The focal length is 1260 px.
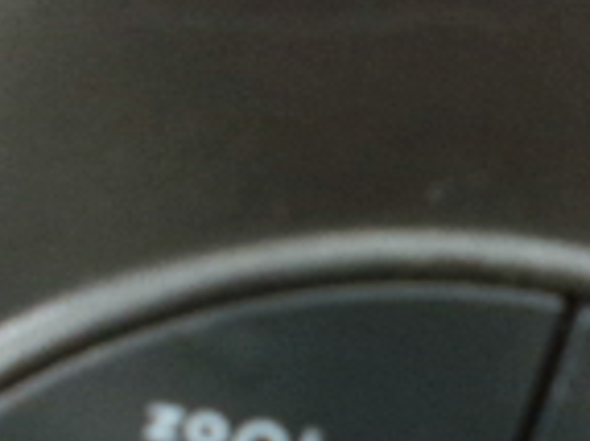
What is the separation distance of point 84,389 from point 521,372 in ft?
0.06

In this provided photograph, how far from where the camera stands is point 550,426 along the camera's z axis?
0.187 feet

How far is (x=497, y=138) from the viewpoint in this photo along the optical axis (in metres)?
0.05

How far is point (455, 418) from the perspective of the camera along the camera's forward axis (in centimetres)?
5.7

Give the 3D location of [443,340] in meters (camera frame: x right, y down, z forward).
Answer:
(0.007, 0.005, 0.055)

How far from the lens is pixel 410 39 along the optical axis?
52 millimetres

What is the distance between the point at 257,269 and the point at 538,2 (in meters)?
0.02

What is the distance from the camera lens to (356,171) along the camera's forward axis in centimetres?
5.3

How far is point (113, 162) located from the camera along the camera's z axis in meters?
0.05

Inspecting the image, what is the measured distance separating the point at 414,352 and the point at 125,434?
0.044 feet

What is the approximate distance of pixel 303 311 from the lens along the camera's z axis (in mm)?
55

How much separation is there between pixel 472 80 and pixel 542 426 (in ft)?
0.05

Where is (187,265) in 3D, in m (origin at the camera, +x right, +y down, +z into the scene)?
(-0.005, 0.002, 0.054)

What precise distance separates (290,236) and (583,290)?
0.01 m

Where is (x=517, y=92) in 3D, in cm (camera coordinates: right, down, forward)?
(0.9, -0.5, 5.2)

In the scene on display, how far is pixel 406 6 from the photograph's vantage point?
5.1 cm

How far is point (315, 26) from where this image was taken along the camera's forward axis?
51 millimetres
